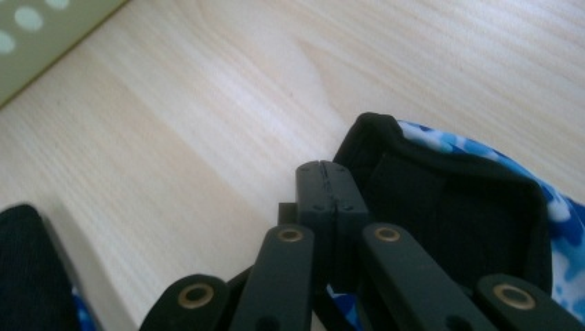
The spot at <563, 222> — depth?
Somewhere near 8.0cm.
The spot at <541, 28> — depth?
Somewhere near 13.0cm.
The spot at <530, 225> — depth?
Somewhere near 8.3cm.
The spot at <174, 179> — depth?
Somewhere near 12.5cm.
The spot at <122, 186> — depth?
Somewhere near 12.7cm.
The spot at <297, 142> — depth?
Somewhere near 12.5cm.
